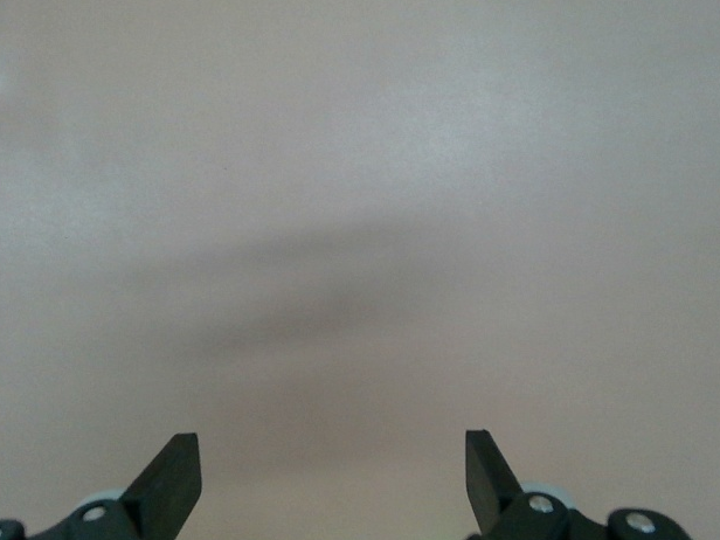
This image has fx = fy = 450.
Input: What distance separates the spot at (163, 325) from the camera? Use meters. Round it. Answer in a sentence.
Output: The spot at (163, 325) appears at a camera distance of 0.64 m.
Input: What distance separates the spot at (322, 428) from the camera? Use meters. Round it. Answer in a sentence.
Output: The spot at (322, 428) appears at a camera distance of 0.66 m.
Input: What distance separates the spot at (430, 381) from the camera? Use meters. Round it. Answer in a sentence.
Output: The spot at (430, 381) appears at a camera distance of 0.63 m.
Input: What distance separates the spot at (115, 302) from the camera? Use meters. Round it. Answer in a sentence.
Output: The spot at (115, 302) appears at a camera distance of 0.64 m.
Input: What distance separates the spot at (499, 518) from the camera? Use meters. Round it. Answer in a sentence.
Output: The spot at (499, 518) appears at a camera distance of 0.11 m.
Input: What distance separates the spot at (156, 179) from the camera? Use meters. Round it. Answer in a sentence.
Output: The spot at (156, 179) appears at a camera distance of 0.60 m.
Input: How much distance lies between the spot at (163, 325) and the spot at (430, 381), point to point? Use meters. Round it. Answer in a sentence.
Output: The distance of the spot at (163, 325) from the spot at (430, 381) is about 0.39 m.
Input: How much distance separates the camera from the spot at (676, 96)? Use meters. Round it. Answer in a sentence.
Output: Relative to the camera, the spot at (676, 96) sits at a depth of 0.54 m.
